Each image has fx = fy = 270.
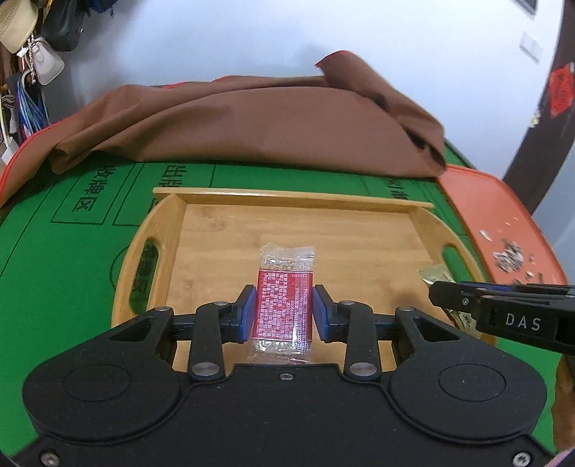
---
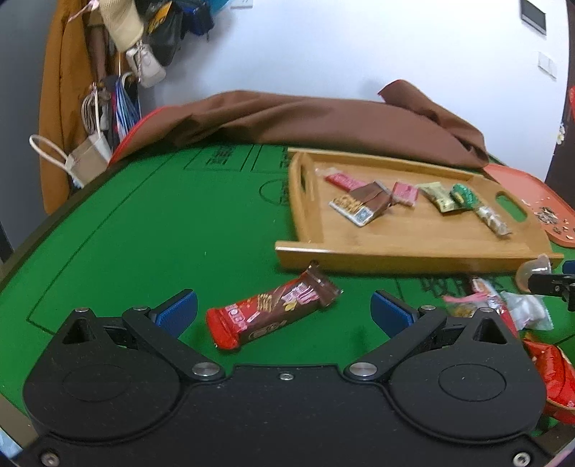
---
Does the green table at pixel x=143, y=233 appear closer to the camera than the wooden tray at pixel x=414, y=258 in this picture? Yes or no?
no
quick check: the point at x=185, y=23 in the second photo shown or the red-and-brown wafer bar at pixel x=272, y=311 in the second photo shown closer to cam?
the red-and-brown wafer bar at pixel x=272, y=311 in the second photo shown
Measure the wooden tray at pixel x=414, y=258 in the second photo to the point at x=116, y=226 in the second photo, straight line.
31.4 cm
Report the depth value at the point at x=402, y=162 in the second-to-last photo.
44.3 cm
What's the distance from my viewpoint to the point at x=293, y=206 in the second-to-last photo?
33.0 cm
